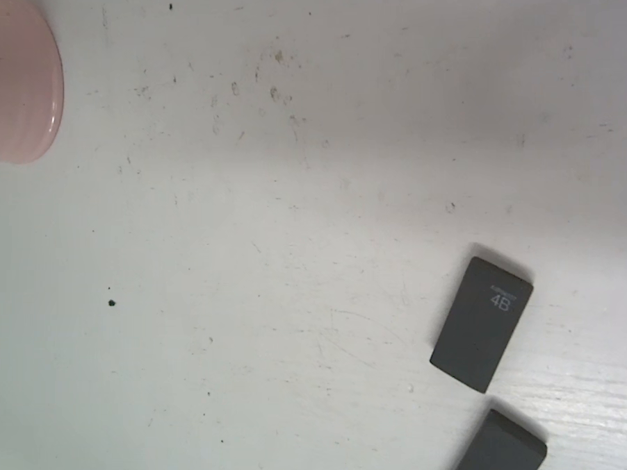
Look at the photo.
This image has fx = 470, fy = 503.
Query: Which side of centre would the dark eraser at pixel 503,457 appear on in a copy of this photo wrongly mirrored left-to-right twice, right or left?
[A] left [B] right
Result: B
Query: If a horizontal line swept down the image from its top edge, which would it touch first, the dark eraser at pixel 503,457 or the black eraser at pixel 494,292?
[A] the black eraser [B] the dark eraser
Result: A
